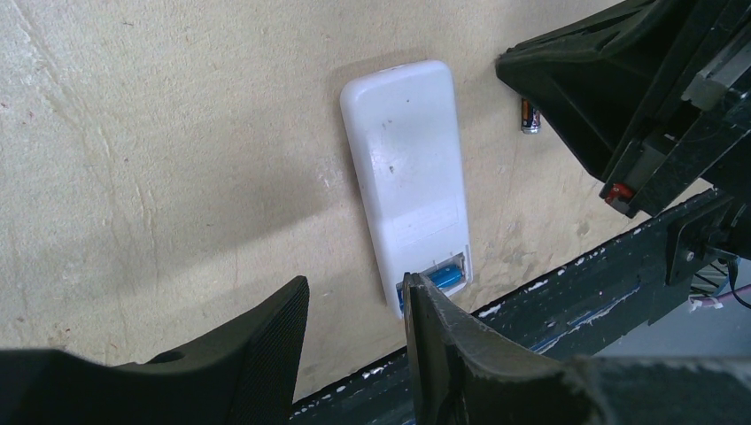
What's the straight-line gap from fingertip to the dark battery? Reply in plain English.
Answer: Distance from the fingertips to the dark battery: 14.4 cm.
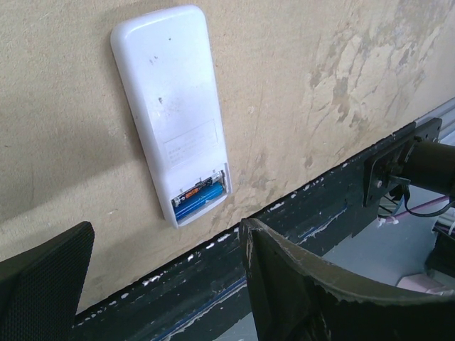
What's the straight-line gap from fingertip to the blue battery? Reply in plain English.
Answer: Distance from the fingertips to the blue battery: 7.4 cm.
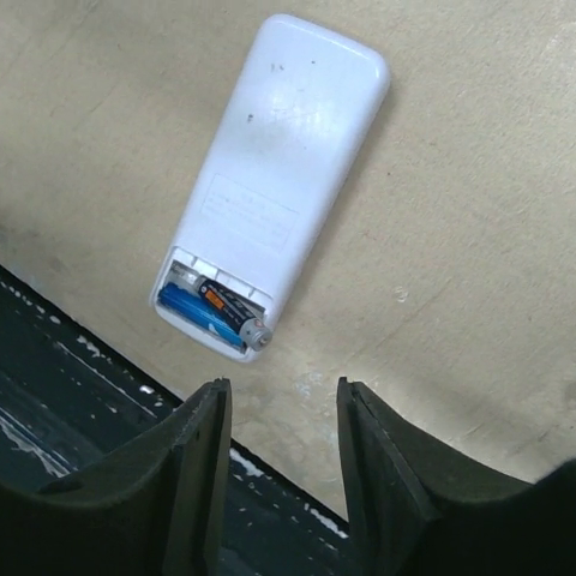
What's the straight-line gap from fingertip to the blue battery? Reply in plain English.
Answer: Distance from the fingertips to the blue battery: 8.7 cm.
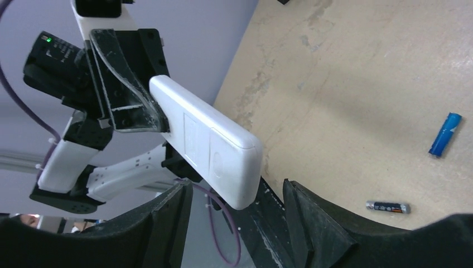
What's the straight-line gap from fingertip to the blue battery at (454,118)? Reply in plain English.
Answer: Distance from the fingertips to the blue battery at (454,118): 22.0 cm.
